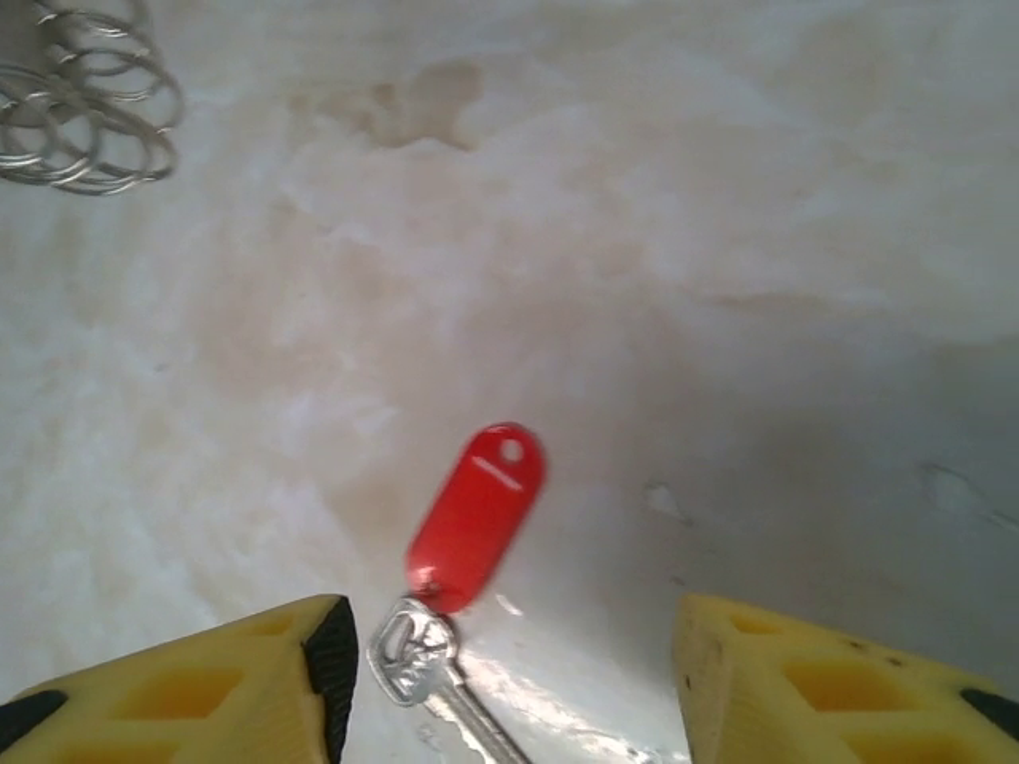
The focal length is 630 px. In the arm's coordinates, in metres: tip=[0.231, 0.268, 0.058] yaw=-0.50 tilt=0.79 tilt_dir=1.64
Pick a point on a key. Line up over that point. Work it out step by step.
Key: pixel (475, 518)
Going straight down, the gripper lands at: (617, 589)
Error right in the picture: about -0.033 m
Error up in the picture: about 0.015 m
Picture right, in the arm's axes = (cos(yaw), sin(yaw)) = (cos(-0.50), sin(-0.50)) = (0.878, -0.479)
Picture up, in the arm's axes = (-sin(yaw), cos(yaw)) = (0.479, 0.878)
Move = error right * picture right + error up * picture up = -0.033 * (0.878, -0.479) + 0.015 * (0.479, 0.878) = (-0.022, 0.029) m
Goal = tip + move = (0.231, 0.268) + (-0.022, 0.029) = (0.209, 0.297) m
Length of the move = sqrt((-0.022)^2 + 0.029^2) = 0.036 m
Lined up before the move (within 0.02 m)? 0.036 >= 0.02, so no
